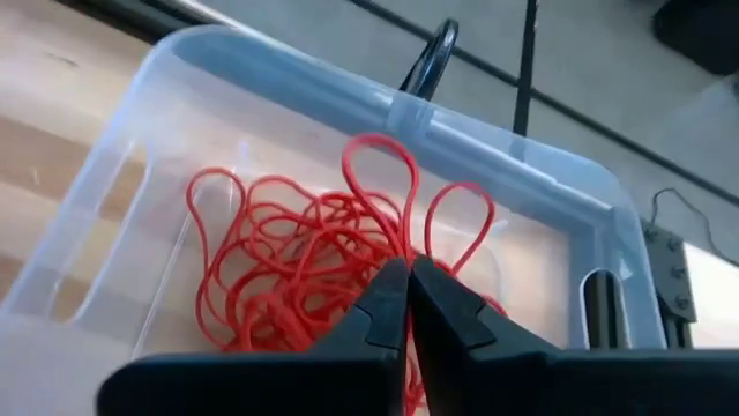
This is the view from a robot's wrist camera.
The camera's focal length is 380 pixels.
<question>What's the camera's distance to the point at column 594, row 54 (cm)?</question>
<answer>around 208.2 cm</answer>
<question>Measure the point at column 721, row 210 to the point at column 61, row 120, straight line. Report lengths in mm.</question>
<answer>around 2596 mm</answer>
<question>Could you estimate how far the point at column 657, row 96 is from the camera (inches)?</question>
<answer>around 84.7 in</answer>
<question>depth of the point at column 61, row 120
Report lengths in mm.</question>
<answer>around 171 mm</answer>
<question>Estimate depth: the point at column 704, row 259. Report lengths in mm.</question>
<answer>around 294 mm</answer>
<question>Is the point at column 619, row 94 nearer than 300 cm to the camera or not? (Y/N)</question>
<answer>Y</answer>
